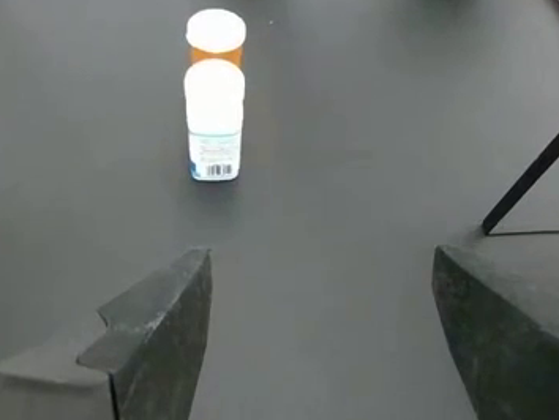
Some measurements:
<question>Gripper tips nearest to the white cap at (215, 27) or the white bottle?
A) the white cap
B) the white bottle</question>
<answer>B) the white bottle</answer>
